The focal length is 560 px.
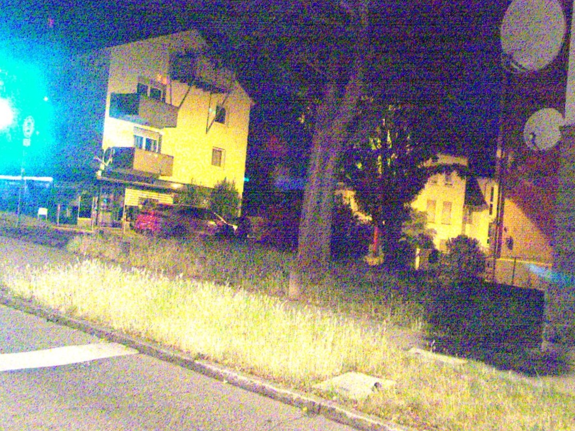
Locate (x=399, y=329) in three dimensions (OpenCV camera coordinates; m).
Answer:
(1.63, 1.60, 8.05)

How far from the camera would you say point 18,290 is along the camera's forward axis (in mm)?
7871

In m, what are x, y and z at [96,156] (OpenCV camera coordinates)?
(-9.76, -2.95, 30.82)

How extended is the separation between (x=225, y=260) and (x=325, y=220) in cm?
243

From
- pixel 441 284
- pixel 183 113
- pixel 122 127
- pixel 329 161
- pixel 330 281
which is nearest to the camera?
pixel 330 281

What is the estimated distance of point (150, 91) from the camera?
3302 cm

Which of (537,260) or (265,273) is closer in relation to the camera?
(265,273)

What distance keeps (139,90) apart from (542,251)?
88.2 feet

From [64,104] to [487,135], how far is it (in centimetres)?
3360

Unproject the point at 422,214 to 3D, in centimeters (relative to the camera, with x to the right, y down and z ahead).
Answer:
(937, -6, 3828)

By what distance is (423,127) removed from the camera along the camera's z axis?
22.9 m

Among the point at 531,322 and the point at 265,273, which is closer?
the point at 531,322

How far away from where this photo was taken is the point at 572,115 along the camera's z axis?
6.97 metres

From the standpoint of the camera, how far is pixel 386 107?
1298 centimetres

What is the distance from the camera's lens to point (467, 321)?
876 cm

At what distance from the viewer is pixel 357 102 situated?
1153 centimetres

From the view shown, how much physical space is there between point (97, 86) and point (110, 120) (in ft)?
6.44

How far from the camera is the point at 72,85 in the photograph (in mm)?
32636

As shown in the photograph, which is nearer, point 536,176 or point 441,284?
point 441,284

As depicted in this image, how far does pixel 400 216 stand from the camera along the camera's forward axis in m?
21.8

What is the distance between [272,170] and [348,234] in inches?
1988

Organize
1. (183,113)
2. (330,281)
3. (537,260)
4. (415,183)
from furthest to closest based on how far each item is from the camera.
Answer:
(183,113)
(415,183)
(537,260)
(330,281)

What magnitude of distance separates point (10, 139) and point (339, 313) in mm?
32515
